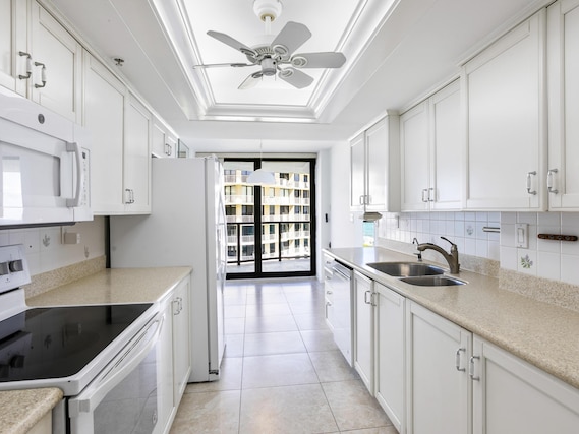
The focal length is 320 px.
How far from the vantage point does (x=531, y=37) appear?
4.47ft

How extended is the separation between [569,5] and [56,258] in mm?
2908

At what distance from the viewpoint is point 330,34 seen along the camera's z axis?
2.30 meters

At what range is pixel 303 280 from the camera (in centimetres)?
622

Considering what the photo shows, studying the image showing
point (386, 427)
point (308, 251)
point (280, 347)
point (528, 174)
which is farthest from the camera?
point (308, 251)

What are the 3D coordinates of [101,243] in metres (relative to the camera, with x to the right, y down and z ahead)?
(-1.52, 0.21, 2.69)

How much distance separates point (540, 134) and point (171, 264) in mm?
2563

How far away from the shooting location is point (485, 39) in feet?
5.34

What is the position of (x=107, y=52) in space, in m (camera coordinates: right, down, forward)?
(-1.07, -0.97, 1.95)

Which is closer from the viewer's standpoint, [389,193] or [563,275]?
[563,275]

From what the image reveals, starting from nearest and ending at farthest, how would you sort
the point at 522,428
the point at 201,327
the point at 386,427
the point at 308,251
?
the point at 522,428
the point at 386,427
the point at 201,327
the point at 308,251

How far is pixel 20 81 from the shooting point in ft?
4.29

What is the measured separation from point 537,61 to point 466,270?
1.41m

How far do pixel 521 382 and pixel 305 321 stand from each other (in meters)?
3.05

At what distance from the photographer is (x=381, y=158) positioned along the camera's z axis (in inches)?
120

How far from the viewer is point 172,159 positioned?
9.04ft

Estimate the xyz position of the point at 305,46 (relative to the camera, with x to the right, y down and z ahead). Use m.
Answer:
(0.13, -1.31, 2.48)

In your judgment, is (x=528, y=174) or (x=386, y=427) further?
(x=386, y=427)

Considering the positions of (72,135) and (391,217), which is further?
(391,217)

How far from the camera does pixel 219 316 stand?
2808 millimetres

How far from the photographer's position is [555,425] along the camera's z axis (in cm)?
91

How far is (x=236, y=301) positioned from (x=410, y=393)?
354 centimetres

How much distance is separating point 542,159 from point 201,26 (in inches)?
85.5
